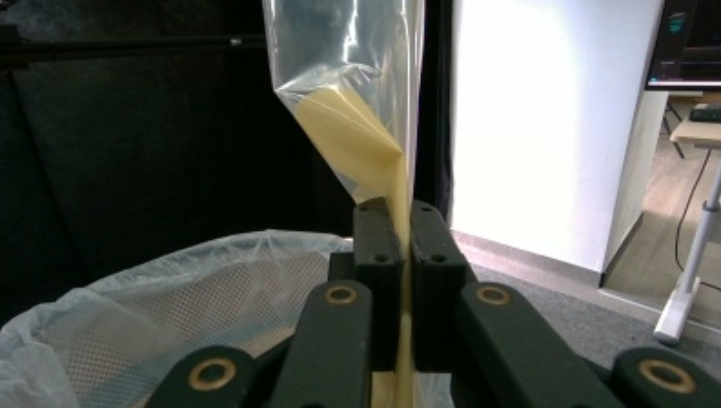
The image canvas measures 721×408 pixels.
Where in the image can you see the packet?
[355, 91]

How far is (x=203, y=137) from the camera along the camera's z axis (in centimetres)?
124.0

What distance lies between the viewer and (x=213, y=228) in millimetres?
1356

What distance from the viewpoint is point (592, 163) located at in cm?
154.3

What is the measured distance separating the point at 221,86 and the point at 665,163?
3328 mm

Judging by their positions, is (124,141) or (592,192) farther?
(592,192)

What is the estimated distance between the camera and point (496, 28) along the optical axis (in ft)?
5.181

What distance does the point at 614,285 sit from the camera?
1666 mm

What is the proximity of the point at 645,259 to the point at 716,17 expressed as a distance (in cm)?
104.7

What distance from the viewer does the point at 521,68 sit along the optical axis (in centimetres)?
157.6

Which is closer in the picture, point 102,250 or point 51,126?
point 51,126

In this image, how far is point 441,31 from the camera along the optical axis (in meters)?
1.585

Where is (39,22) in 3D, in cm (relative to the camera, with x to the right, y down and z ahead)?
(-73.7, -41.6, 90.2)

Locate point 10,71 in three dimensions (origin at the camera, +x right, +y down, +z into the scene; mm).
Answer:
(-795, -300, 892)

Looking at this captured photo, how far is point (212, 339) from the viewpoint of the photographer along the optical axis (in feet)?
0.988

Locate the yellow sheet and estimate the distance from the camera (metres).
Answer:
(359, 142), 0.113 metres

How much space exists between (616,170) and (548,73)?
44.8 cm

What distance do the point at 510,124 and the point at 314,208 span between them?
904 millimetres

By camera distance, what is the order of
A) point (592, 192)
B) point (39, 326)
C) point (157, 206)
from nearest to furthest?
point (39, 326) → point (157, 206) → point (592, 192)
